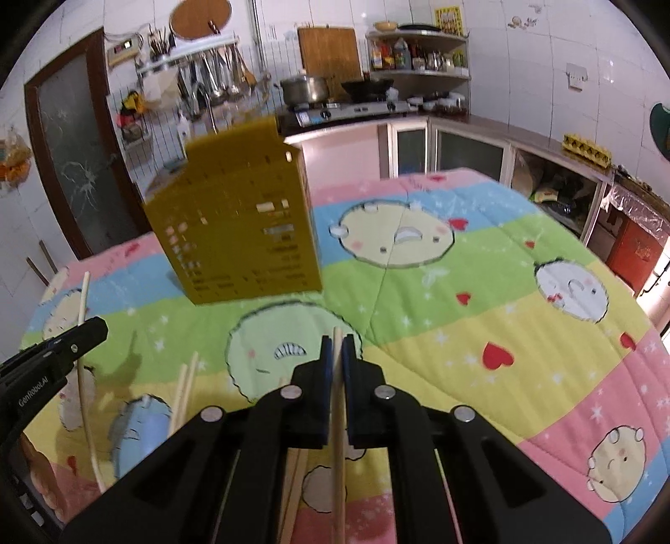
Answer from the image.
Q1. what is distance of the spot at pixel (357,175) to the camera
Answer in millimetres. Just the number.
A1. 1333

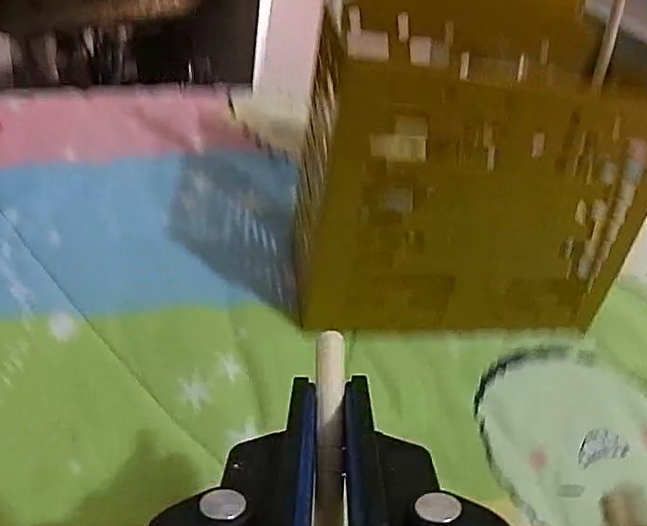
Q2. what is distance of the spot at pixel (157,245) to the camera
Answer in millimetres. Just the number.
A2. 275

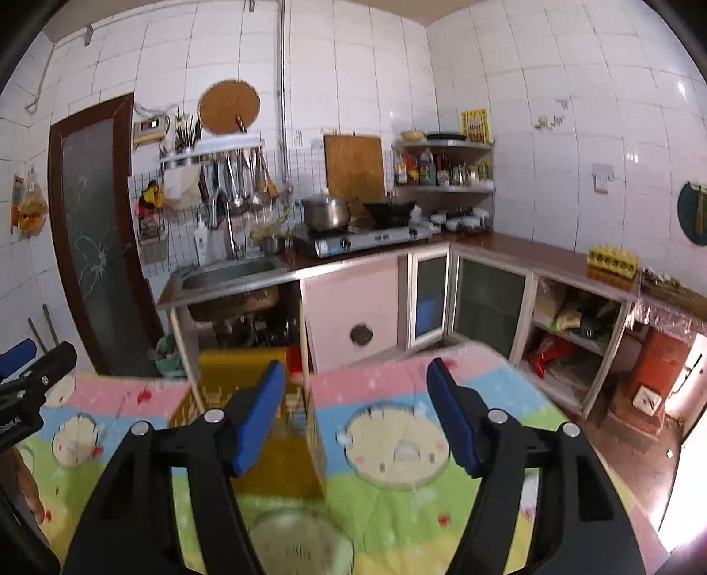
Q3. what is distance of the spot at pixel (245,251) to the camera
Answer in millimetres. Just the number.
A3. 1456

